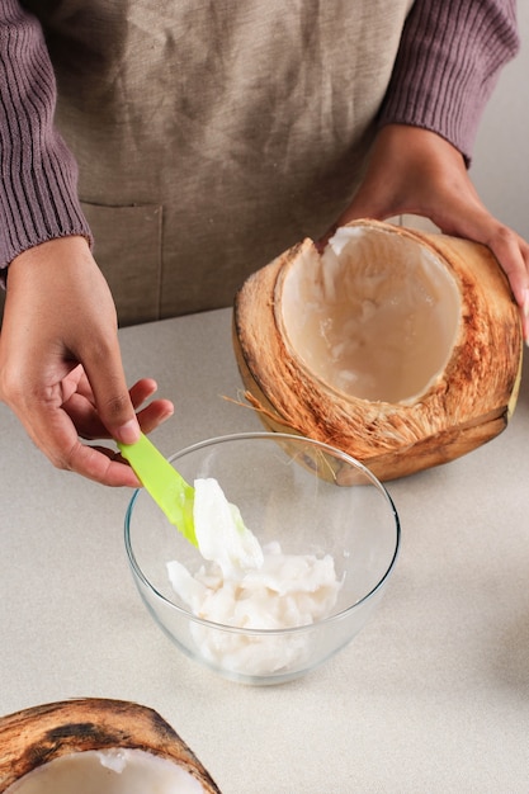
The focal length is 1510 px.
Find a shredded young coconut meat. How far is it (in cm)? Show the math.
Position in the image: (249, 590)
Opposite edges: (195, 481), (294, 663)
Span in pixels = √((294 - 195)² + (663 - 481)²) = 207 px
Physical span ≈ 11.7 cm
Distance from the camera = focal length · physical span / span in pixels = 1510 · 11.7 / 207 = 85.3 cm
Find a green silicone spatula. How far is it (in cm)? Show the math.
Position in the image: (163, 483)
Opposite edges: (135, 444), (197, 544)
Span in pixels = √((197 - 135)² + (544 - 444)²) = 118 px
Physical span ≈ 6.7 cm
Distance from the camera = focal length · physical span / span in pixels = 1510 · 6.7 / 118 = 85.7 cm
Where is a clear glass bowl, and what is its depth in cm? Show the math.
Position in the image: (287, 516)
Opposite edges: (152, 615), (383, 486)
Span in pixels = √((383 - 152)² + (615 - 486)²) = 265 px
Physical span ≈ 15.7 cm
Distance from the camera = focal length · physical span / span in pixels = 1510 · 15.7 / 265 = 89.5 cm
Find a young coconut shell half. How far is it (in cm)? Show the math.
Position in the image: (383, 345)
Opposite edges: (234, 325), (520, 365)
Span in pixels = √((520 - 234)² + (365 - 325)²) = 289 px
Physical span ≈ 19.0 cm
Distance from the camera = focal length · physical span / span in pixels = 1510 · 19.0 / 289 = 99.3 cm
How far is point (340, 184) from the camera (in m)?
1.203
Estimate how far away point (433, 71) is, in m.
1.138
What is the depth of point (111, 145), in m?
1.104
